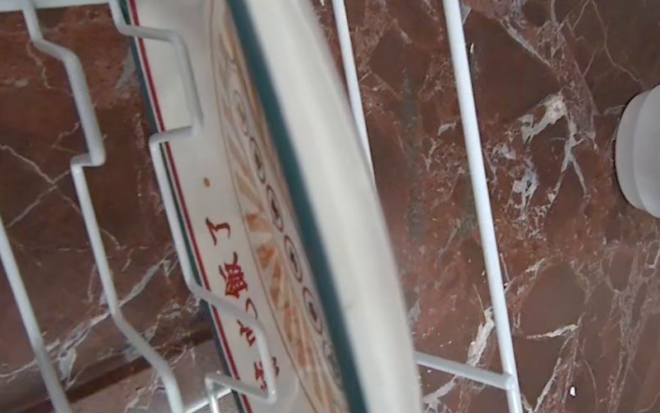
Can you tell if the surface at (x=144, y=203) is closer to the camera than the surface at (x=485, y=411)? -> yep
Can you tell if the surface at (x=484, y=88) is closer to the camera than the surface at (x=614, y=150)? -> yep
Can you tell if the surface at (x=442, y=177) is closer to the camera than the surface at (x=164, y=407)? -> nope
Can you tell if the surface at (x=80, y=261) is more than 0.6 m away from the camera? -> nope
